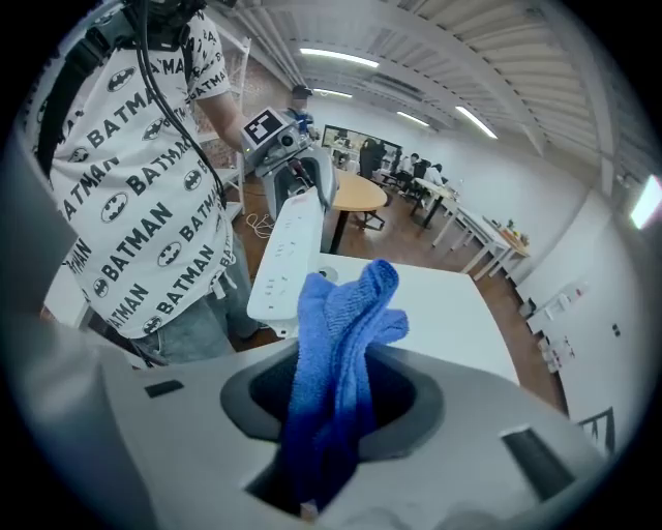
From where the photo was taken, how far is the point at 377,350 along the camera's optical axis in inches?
3.39

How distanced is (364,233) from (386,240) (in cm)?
35.1

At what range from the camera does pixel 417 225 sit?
9.711 feet

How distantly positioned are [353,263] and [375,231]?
206.7cm

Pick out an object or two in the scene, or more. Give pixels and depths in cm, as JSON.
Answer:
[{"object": "bunched cloth", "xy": [336, 341], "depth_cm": 8.7}]

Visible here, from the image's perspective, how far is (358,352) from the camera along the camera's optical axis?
8.3 centimetres

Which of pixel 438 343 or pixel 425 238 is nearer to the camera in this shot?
pixel 438 343

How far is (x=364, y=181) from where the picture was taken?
1360mm

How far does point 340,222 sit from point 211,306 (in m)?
1.321

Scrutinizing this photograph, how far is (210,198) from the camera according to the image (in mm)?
206

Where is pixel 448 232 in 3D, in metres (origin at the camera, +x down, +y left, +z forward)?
(-0.719, -2.683, 3.092)

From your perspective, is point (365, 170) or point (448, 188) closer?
point (365, 170)

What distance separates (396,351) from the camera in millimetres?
83

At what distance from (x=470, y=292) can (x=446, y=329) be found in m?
0.302

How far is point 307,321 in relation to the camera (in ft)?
0.313

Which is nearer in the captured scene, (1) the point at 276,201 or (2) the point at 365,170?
(1) the point at 276,201

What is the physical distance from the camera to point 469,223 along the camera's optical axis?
1.786 metres

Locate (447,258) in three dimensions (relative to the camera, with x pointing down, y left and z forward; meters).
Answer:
(-0.088, -1.958, 2.308)
